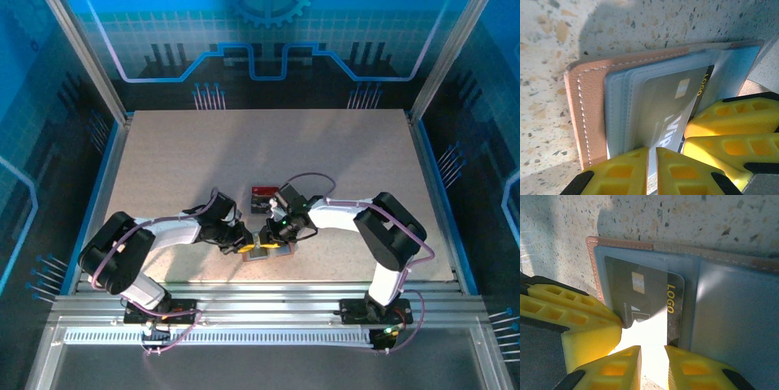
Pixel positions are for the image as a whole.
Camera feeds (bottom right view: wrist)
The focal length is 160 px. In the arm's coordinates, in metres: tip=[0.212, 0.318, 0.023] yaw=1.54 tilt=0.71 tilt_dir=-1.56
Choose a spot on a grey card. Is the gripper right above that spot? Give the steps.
Grey card: pixel (641, 297)
Where the gripper would land: (658, 346)
Offset right in the image ~ -0.012 m
Offset up in the image ~ 0.031 m
Image right, in the arm's axes = (cos(yaw), sin(yaw)) = (cos(1.54), sin(1.54)) = (0.031, 1.000)
Image up, in the arm's axes = (-sin(yaw), cos(yaw)) = (-1.000, 0.031)
Move = offset right * image right + offset up * image up = -0.012 * (0.031, 1.000) + 0.031 * (-1.000, 0.031) = (-0.031, -0.011) m
Goal = tip + move = (0.212, 0.318) + (-0.031, -0.011) = (0.181, 0.307) m
Length of the move = sqrt((-0.031)**2 + (-0.011)**2) = 0.033 m
Lined up (within 0.02 m)? 0.033 >= 0.02, so no
